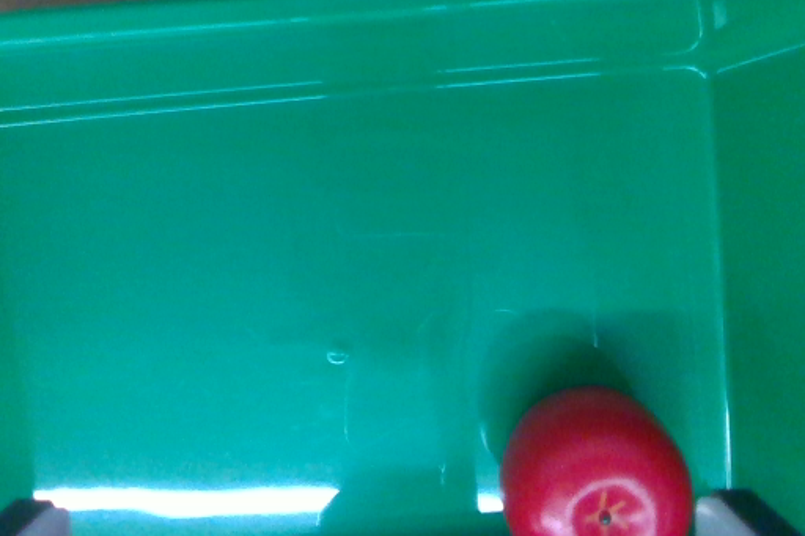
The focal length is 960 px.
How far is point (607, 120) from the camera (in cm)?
41.7
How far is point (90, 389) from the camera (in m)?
0.426
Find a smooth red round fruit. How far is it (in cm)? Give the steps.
Location: (591, 466)
Opposite edges: (503, 461), (683, 461)
Size in pixels = 683 - 503 = 180 px
Physical size: about 6.9 cm
Depth = focal length * physical size / size in pixels = 960 * 6.9 / 180 = 36.8 cm
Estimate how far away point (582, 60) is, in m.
0.410
